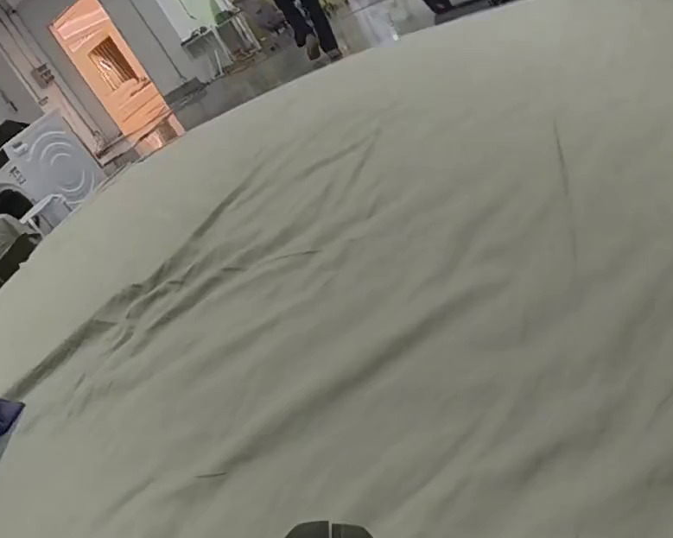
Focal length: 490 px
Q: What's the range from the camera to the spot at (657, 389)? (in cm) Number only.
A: 17.8
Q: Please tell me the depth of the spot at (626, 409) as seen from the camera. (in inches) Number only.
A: 7.0
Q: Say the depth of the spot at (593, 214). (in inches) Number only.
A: 11.1
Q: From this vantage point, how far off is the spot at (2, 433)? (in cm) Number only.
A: 41.8
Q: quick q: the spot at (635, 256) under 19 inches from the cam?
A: Yes
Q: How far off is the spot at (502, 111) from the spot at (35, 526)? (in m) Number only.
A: 0.543
